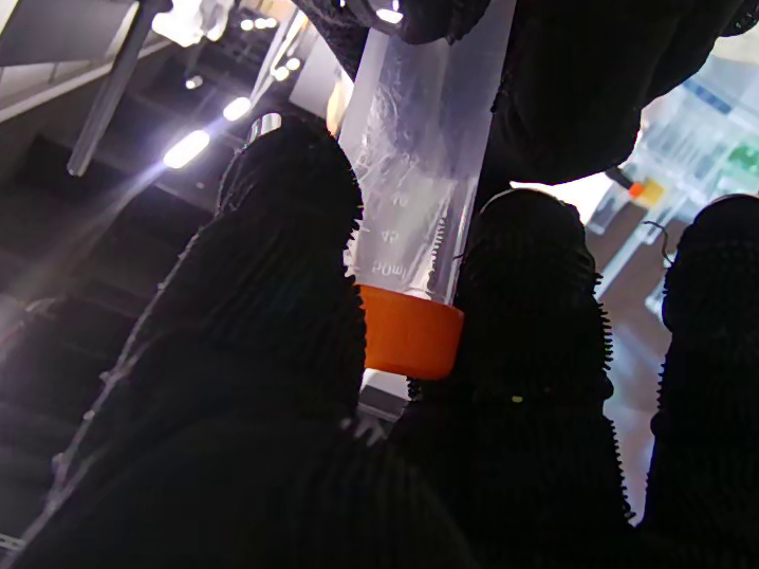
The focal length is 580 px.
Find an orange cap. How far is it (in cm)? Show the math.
Pixel: (414, 325)
Edge pixels: (396, 372), (413, 297)
Size in the image = √((413 − 396)² + (372 − 297)²) = 77 px
Real size ≈ 1.5 cm
Distance from the camera = focal length × real size ÷ size in the image = 580 × 1.5 ÷ 77 = 11.3 cm
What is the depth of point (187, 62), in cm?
486.7
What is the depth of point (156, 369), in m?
0.069
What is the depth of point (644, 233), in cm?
94.9
